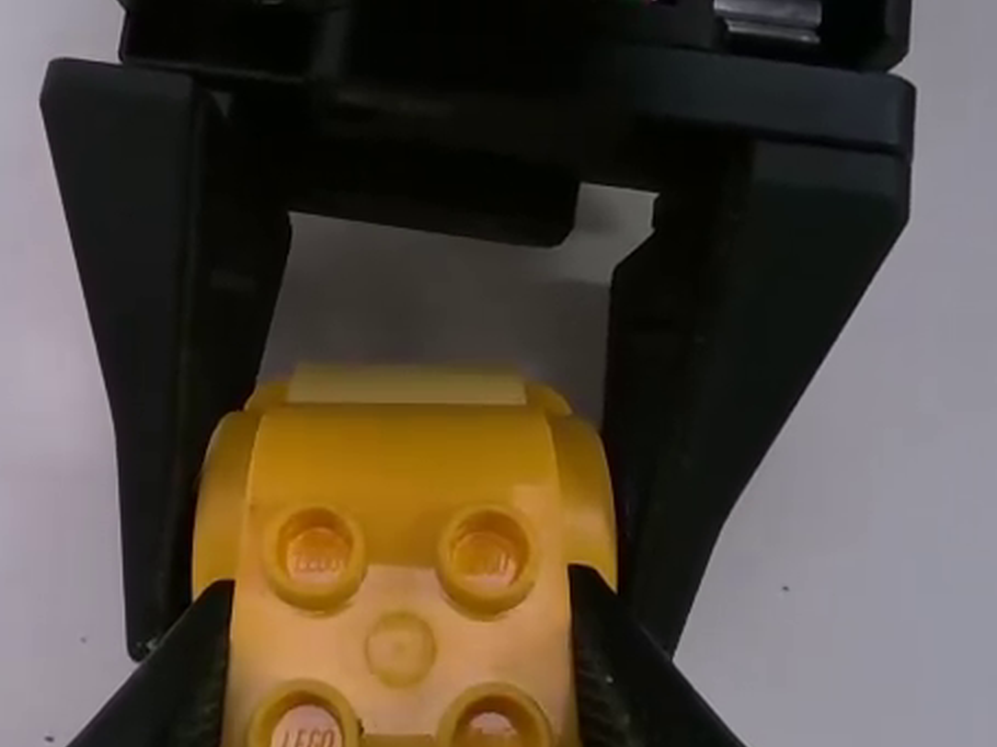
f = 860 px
1. What is the fingertip distance to the yellow block assembly at (399, 649)? Answer in a sentence.
From the end effector fingertips to the yellow block assembly at (399, 649) it is 1.7 cm.
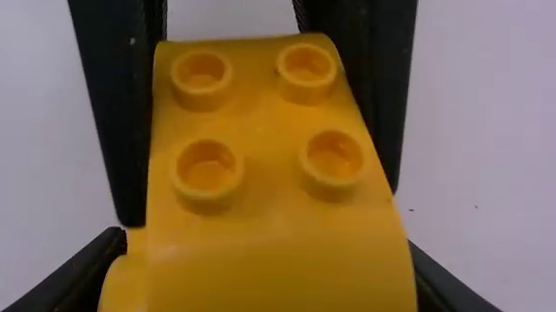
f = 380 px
2. What is the fingertip distance to the studded yellow block at (259, 119)? Answer in a sentence.
From the end effector fingertips to the studded yellow block at (259, 119) it is 4.8 cm.
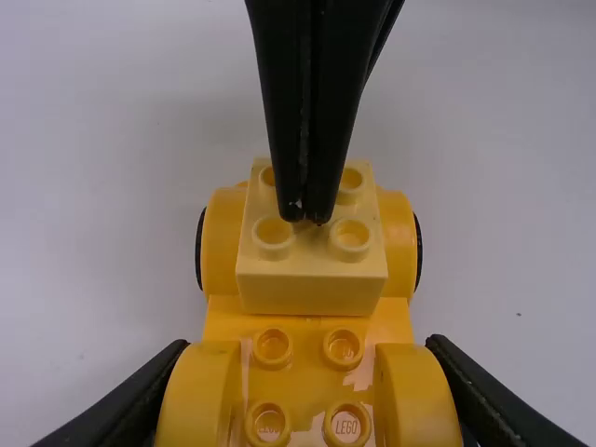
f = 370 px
3. What is the fingertip distance to the pale brick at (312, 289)? Answer in a sentence.
From the end effector fingertips to the pale brick it is 2.5 cm.
